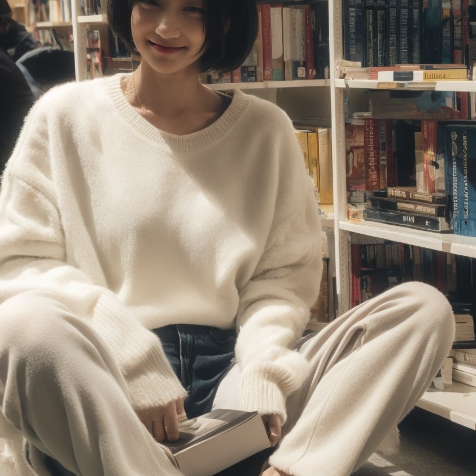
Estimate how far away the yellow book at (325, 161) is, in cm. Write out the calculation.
Edges: (324, 128), (326, 204)
Actual size ~ 22.7 cm
Size in pixels = sqrt((326 - 324)**2 + (204 - 128)**2) = 76 px
Focal length ~ 870 px
Depth = focal length * actual size / size in pixels = 870 * 22.7 / 76 = 259.9 cm
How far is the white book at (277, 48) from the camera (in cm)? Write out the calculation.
Edges: (276, 6), (278, 81)
Actual size ~ 22.7 cm
Size in pixels = sqrt((278 - 276)**2 + (81 - 6)**2) = 75 px
Depth = focal length * actual size / size in pixels = 870 * 22.7 / 75 = 263.3 cm
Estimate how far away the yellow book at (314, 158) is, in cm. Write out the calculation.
Edges: (314, 130), (317, 190)
Actual size ~ 17.9 cm
Size in pixels = sqrt((317 - 314)**2 + (190 - 130)**2) = 60 px
Depth = focal length * actual size / size in pixels = 870 * 17.9 / 60 = 259.5 cm
